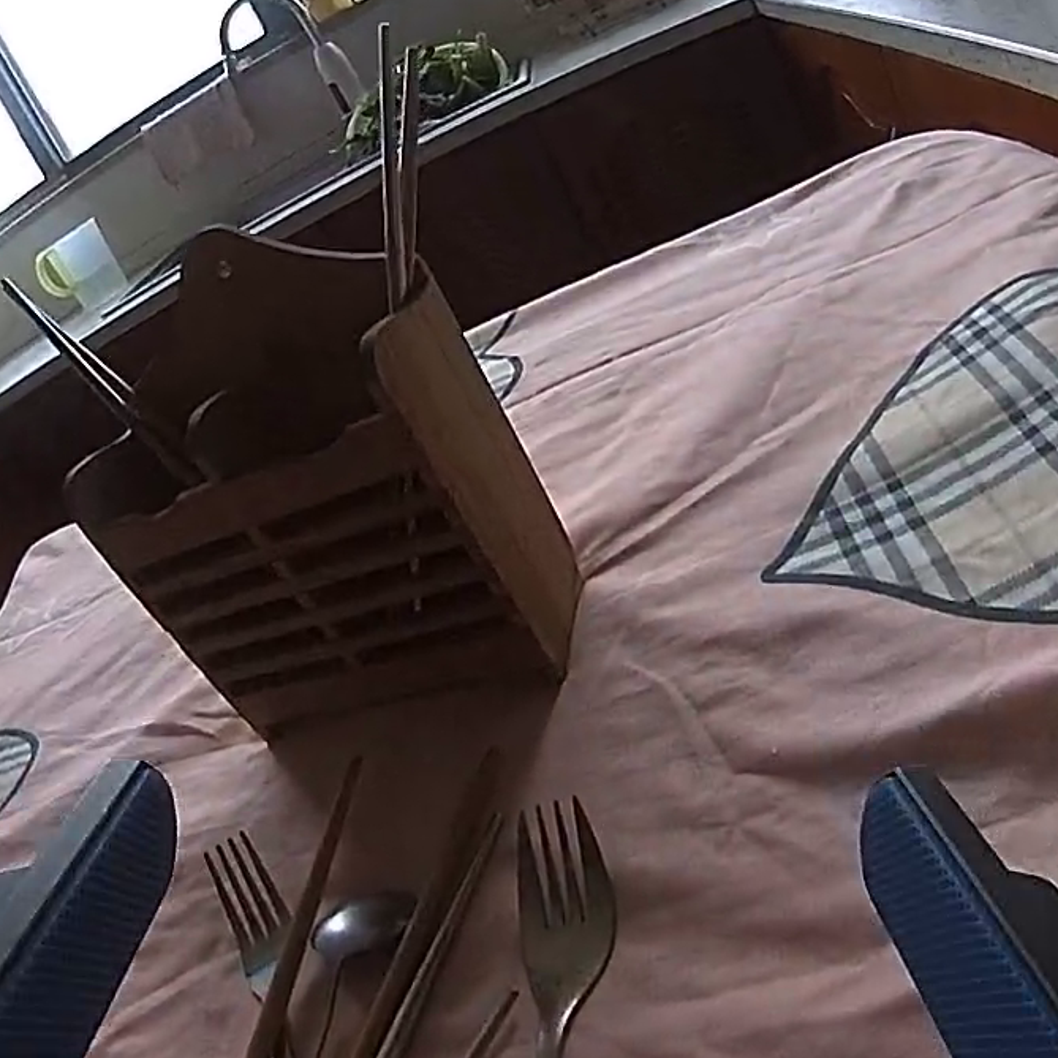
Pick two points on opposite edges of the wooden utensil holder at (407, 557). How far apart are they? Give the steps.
Physical size ≈ 18.6 cm
Opposite edges: (184, 260), (408, 694)
Size in pixels = √((408 - 184)² + (694 - 260)²) = 488 px
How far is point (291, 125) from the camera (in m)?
1.815
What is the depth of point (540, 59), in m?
1.540
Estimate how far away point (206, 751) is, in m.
0.405
